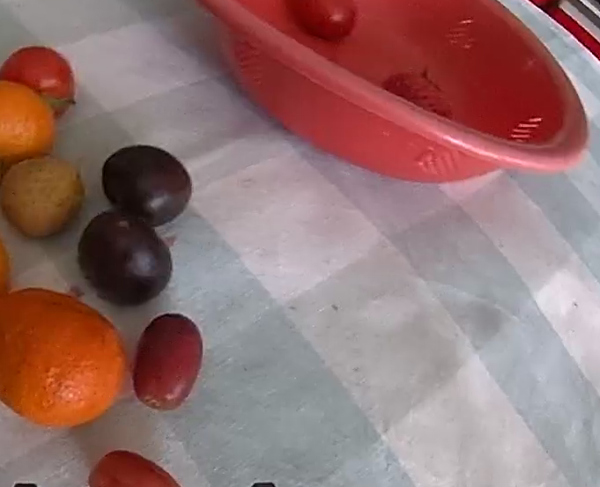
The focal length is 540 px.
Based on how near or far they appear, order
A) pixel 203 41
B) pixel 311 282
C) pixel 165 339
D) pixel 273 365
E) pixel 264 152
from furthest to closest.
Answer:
1. pixel 203 41
2. pixel 264 152
3. pixel 311 282
4. pixel 273 365
5. pixel 165 339

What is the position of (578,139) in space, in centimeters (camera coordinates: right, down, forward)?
(12.1, -4.9, 20.7)

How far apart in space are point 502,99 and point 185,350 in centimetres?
21.4

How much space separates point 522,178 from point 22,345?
252 millimetres

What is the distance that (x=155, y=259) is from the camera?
15.1cm

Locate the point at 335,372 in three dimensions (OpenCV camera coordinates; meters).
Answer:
(0.012, 0.040, 0.170)

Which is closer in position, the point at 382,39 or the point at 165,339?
the point at 165,339

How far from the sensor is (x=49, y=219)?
6.10 inches

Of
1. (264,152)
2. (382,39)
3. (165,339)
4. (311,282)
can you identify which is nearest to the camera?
(165,339)

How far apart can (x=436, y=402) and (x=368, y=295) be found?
0.143ft

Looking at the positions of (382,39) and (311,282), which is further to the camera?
(382,39)

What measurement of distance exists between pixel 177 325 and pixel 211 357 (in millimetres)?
19

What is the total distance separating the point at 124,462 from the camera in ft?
0.395

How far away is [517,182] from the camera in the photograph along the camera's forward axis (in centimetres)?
26.8

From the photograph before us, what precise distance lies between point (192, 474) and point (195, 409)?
0.019 metres

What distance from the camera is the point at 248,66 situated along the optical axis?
193 millimetres

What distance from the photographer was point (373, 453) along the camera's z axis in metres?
0.158

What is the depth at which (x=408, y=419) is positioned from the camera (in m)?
0.169

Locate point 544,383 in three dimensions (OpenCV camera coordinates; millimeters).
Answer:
(101, 49, 199)

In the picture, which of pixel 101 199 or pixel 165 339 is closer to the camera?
pixel 165 339

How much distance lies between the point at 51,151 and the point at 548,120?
0.214 meters

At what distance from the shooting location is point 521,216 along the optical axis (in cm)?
25.2

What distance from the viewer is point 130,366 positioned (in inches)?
5.87
